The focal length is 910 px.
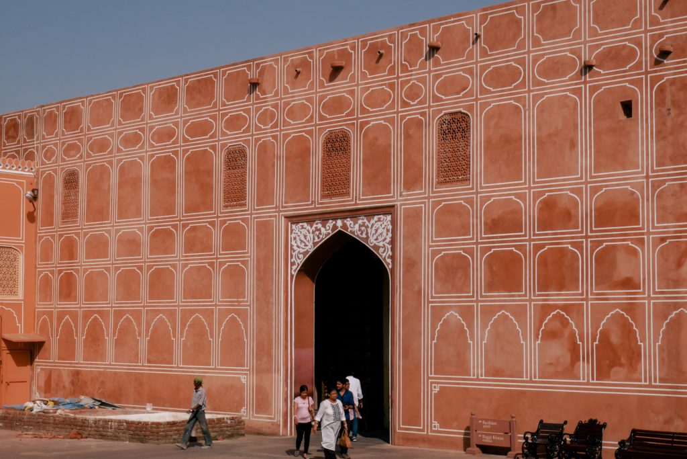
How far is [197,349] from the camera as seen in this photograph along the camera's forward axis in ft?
57.1

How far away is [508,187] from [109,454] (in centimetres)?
717

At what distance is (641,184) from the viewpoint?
12.7 metres

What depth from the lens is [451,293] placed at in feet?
47.0

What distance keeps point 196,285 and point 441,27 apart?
680cm

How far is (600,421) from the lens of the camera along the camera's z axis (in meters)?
12.6

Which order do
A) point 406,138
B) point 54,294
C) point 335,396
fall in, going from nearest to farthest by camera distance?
point 335,396 < point 406,138 < point 54,294

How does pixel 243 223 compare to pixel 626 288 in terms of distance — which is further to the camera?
pixel 243 223

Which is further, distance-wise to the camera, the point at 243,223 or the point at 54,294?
the point at 54,294

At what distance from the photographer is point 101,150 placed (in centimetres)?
1964

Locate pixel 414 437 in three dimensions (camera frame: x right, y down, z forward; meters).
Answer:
(1.12, 3.28, 14.43)

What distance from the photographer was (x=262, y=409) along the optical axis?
16328 mm

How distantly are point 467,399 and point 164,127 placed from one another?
857 cm

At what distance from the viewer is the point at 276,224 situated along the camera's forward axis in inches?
653

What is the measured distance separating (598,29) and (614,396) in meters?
5.26

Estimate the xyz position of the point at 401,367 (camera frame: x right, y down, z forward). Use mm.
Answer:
(936, 2230, 14727)

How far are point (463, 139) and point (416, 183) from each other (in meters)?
1.07

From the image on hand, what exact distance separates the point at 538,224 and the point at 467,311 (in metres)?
1.76

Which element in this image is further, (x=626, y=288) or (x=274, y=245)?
(x=274, y=245)

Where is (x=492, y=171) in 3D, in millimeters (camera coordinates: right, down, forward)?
(2292, -900, 14078)

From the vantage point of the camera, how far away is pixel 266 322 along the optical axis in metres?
16.5

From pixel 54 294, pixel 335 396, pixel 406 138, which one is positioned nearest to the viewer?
pixel 335 396

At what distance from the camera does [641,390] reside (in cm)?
1234
